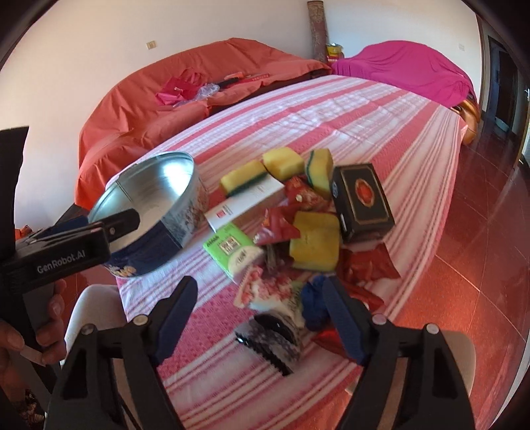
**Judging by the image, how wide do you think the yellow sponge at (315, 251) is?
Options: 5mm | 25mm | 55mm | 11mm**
55mm

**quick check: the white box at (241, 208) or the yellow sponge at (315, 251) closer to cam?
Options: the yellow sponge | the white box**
the yellow sponge

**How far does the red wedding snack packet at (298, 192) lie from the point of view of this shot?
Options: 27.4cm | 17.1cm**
27.4cm

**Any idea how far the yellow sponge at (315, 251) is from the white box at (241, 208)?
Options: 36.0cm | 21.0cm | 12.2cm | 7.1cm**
12.2cm

